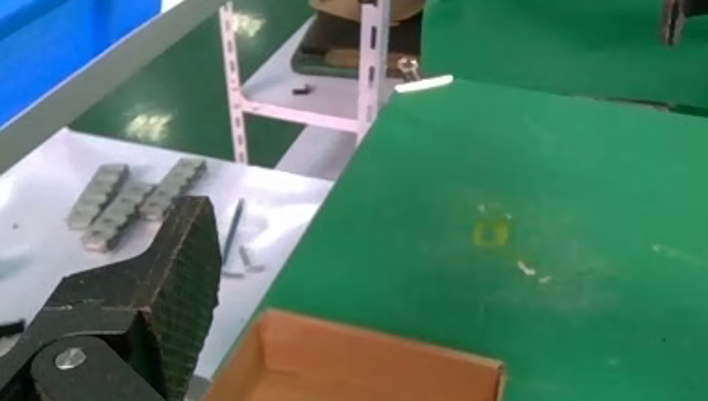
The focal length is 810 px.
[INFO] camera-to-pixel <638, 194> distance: 31.6 in
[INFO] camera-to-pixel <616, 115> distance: 36.7 in
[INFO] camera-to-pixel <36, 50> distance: 14.5 in
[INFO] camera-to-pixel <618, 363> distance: 24.4 in
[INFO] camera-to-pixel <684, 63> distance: 54.4 in
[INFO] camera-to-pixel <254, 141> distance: 90.1 in
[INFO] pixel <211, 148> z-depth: 85.4 in
